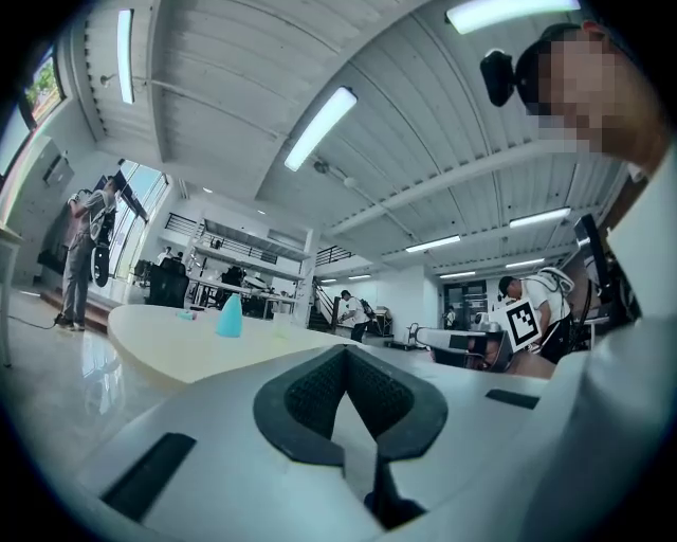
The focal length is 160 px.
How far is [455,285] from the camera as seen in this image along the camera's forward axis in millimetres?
4844

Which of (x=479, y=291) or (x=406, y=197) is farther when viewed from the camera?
(x=479, y=291)

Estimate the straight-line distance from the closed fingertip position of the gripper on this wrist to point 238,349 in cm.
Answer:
37.8

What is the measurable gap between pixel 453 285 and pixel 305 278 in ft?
16.408

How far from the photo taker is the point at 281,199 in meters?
2.989

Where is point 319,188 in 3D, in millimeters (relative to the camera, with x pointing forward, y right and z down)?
(2619, -380, -1398)

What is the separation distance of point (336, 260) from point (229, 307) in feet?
17.875

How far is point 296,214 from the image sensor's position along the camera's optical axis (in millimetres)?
3319

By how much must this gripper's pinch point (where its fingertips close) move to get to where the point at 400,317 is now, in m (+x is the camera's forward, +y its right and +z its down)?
(4.738, 1.880, 1.513)

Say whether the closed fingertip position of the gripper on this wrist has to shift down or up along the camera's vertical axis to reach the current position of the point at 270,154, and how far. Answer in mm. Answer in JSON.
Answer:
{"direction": "up", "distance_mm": 1595}

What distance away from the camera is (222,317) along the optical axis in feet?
1.410

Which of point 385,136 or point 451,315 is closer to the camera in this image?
point 385,136

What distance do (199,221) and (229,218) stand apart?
5.861 m

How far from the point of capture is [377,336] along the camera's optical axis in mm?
4754

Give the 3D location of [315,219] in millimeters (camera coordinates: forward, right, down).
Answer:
(3554, -595, -1124)

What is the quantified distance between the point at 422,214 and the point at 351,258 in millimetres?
3045

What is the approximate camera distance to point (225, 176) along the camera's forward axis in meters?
2.341

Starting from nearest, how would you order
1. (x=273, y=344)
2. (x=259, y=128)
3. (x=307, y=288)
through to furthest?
1. (x=273, y=344)
2. (x=259, y=128)
3. (x=307, y=288)

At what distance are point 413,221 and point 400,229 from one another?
0.374 m

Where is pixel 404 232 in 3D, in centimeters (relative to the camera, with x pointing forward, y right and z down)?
(351.3, 145.8, -83.8)

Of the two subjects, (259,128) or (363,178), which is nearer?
(259,128)

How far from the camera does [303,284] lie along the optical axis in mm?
2897

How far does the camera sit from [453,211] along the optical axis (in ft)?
8.307

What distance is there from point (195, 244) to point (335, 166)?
2.280 metres

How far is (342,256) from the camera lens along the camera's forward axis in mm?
5773

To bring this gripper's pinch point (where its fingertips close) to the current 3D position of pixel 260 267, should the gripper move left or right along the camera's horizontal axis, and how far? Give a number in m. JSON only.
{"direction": "left", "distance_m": 1.317}

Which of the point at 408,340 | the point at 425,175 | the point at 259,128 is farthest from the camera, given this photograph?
the point at 408,340
